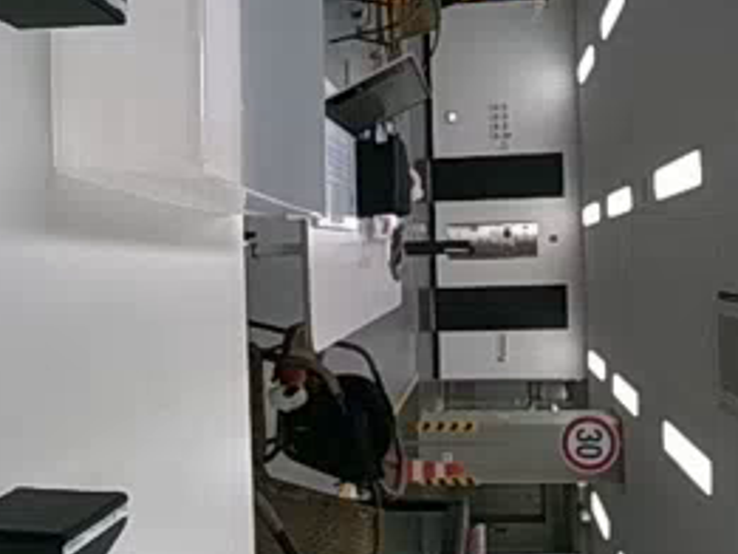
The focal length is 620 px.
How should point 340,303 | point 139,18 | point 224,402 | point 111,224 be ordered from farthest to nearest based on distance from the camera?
point 340,303
point 224,402
point 111,224
point 139,18

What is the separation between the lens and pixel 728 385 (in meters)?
4.11

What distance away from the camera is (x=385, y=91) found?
133.5 cm

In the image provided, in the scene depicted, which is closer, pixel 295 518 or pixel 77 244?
pixel 77 244

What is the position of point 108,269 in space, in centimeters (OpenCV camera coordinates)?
(-17.3, -0.5, 42.9)

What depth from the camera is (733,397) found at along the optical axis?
13.261 ft

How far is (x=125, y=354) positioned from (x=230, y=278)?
0.17 metres

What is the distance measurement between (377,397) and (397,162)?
0.67 meters

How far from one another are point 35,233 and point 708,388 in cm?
509.7

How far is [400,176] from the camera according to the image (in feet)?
5.32

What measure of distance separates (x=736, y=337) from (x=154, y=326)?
436.3 cm

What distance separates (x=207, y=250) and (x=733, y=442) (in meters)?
4.57

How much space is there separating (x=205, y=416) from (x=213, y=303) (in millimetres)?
99

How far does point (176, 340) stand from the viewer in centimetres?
51.1

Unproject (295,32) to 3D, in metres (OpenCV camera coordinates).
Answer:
(-0.071, -0.239, 0.598)

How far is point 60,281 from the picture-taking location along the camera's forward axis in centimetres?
38.4

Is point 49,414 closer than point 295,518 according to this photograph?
Yes

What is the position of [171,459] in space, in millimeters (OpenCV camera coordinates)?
(-153, 142, 500)

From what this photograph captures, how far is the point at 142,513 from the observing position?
0.46m

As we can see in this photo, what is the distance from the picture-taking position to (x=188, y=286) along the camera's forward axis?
0.53 metres

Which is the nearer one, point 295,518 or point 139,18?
point 139,18

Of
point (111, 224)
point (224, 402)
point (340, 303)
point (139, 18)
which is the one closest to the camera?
point (139, 18)

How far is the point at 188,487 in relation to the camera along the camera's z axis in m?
0.53
